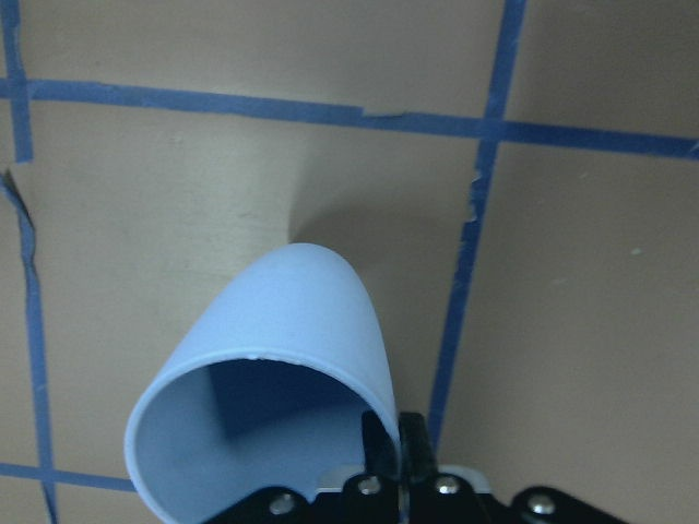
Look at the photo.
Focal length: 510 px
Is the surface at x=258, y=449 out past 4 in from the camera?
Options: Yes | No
Yes
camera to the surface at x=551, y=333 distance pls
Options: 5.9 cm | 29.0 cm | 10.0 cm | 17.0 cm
29.0 cm
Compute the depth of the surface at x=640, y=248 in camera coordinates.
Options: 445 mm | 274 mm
274 mm
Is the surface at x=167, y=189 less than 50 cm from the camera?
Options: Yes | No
Yes
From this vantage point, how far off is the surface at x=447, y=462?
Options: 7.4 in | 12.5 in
12.5 in
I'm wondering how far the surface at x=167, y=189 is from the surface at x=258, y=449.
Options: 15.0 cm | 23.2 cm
15.0 cm
